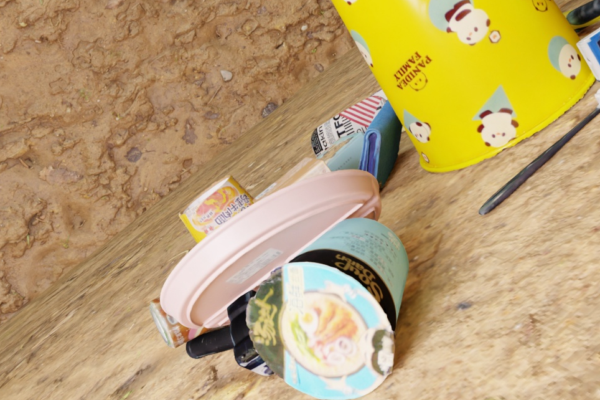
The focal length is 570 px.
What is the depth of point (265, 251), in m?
0.519
